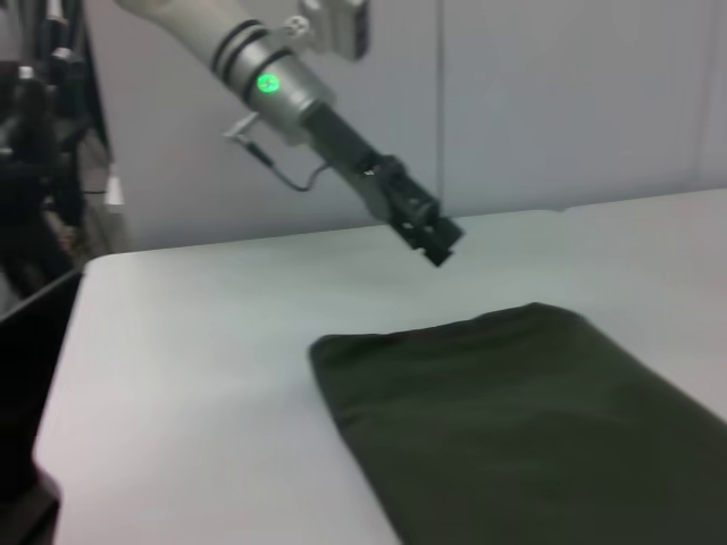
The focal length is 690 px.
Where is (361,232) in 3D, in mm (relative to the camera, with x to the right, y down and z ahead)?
(-11, -54, 877)

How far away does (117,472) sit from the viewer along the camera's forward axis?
0.448 metres

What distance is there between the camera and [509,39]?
2.776ft

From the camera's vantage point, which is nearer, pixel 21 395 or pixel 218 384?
pixel 218 384

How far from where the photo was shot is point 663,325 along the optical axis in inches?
24.18

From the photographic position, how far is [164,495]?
1.402 ft

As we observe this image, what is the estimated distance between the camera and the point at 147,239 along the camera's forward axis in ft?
2.829

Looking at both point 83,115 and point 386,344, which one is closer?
point 386,344

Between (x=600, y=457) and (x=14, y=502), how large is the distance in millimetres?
577

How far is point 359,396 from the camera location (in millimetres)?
512

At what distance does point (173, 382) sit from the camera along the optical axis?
55.1 cm

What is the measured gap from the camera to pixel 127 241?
0.875 meters

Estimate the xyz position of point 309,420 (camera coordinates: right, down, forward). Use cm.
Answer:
(-4.4, 10.5, 49.6)

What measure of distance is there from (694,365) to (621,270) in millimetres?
198

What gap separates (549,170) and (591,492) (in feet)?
1.970

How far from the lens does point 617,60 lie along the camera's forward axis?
890 mm

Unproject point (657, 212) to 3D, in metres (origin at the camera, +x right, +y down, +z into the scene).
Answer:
(0.378, -0.081, 0.916)

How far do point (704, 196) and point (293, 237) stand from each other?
581 millimetres

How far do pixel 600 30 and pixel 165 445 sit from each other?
719mm

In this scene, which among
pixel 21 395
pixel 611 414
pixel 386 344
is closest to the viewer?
pixel 611 414

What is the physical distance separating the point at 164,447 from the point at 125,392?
8.7cm

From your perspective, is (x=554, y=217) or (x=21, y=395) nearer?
(x=21, y=395)

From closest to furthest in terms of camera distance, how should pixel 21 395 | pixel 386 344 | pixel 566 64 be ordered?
pixel 386 344, pixel 21 395, pixel 566 64
